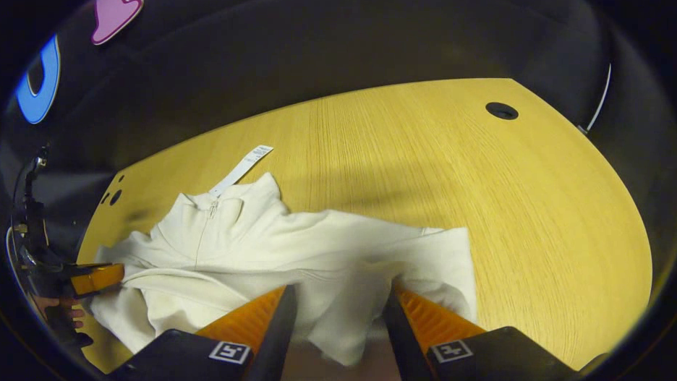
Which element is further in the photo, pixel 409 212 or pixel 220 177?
pixel 220 177

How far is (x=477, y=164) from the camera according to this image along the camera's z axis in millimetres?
232

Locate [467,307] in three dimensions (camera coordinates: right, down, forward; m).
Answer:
(0.090, 0.093, 0.125)

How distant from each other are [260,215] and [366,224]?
0.108 m

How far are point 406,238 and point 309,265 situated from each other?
3.25 inches

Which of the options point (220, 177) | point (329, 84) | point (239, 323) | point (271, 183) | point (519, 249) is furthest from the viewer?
point (329, 84)

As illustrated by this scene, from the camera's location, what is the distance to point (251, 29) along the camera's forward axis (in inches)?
9.59

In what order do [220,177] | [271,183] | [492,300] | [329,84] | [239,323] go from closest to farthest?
[239,323] → [492,300] → [271,183] → [220,177] → [329,84]

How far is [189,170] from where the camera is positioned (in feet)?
1.142

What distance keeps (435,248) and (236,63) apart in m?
0.385

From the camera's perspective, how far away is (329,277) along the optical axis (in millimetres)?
167

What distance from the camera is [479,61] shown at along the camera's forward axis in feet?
1.091

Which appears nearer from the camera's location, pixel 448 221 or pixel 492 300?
pixel 492 300

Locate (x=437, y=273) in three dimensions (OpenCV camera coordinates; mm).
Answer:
(71, 68, 148)

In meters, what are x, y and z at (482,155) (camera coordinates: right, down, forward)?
(0.172, -0.047, 0.238)

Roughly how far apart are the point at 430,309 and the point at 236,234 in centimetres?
19.6

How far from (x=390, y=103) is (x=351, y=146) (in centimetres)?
13.0

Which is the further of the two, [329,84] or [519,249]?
[329,84]

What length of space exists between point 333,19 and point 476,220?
36.3cm

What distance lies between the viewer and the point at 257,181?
0.893 feet

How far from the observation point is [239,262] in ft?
0.646

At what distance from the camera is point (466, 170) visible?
0.755 feet

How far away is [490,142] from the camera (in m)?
0.249
